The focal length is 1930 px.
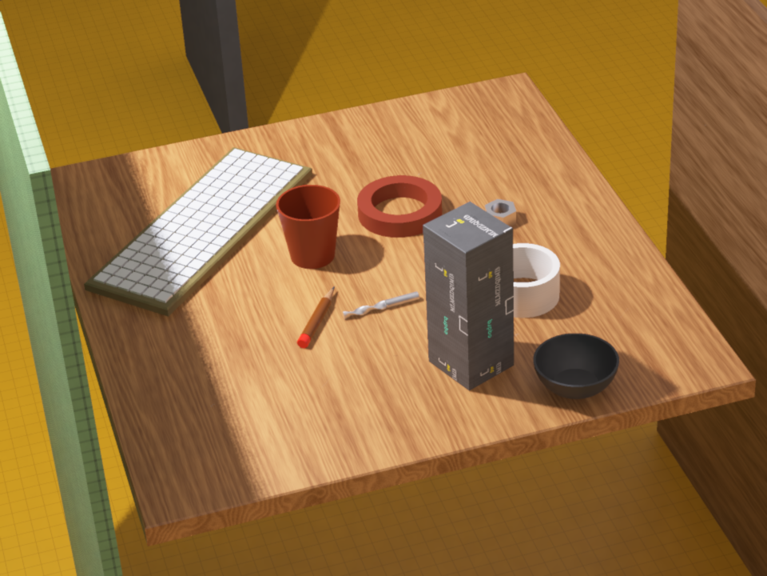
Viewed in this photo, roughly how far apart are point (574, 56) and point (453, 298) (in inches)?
92.08

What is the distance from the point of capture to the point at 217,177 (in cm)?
265.6

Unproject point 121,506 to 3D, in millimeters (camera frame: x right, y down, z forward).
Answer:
(-452, 375, 3317)

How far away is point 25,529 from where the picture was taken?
10.767ft

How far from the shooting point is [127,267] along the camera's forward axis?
249.3cm

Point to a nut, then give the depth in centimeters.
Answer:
(502, 211), 257.3 centimeters

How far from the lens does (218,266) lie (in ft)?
8.229

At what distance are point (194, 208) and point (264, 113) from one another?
176.2 cm

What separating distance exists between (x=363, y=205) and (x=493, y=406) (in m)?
0.426

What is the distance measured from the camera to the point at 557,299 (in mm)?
2414

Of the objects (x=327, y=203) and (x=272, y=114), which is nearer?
(x=327, y=203)

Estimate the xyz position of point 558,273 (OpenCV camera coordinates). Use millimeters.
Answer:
(217, -18, 2392)

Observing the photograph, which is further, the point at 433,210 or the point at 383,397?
the point at 433,210

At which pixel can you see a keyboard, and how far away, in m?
[197, 232], 2.549 m

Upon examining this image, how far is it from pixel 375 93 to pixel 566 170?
1.768 meters

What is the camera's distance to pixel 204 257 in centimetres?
250.3

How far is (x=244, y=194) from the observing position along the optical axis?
2.617m

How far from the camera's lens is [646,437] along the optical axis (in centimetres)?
339.6
